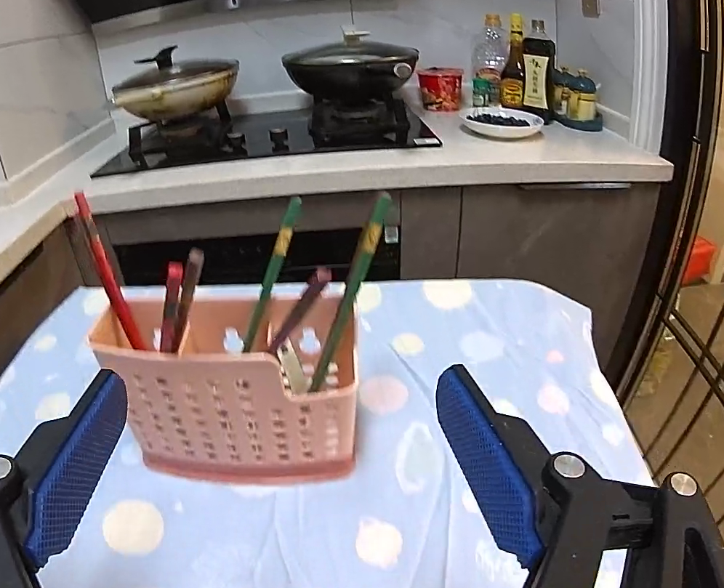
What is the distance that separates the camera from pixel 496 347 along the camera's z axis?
18.82 inches

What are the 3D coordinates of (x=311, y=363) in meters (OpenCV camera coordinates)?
(-0.038, 0.055, 0.348)

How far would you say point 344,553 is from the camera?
0.293m

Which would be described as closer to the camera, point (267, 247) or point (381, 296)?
point (381, 296)

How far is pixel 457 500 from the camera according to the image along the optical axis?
33.0cm

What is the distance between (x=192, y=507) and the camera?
1.035 ft

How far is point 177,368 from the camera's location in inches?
10.44

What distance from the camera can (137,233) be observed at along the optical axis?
2.659 ft

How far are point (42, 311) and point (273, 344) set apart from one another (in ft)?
2.277

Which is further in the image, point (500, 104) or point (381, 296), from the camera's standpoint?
point (500, 104)

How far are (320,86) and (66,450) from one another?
962 mm

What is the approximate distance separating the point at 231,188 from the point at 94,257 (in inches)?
20.02

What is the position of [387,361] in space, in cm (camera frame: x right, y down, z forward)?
(2.7, 7.0, 46.4)

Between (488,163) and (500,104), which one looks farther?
(500,104)

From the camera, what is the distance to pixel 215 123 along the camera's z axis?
1.016 m

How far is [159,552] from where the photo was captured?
0.278m

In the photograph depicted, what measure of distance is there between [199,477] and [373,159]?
644 mm

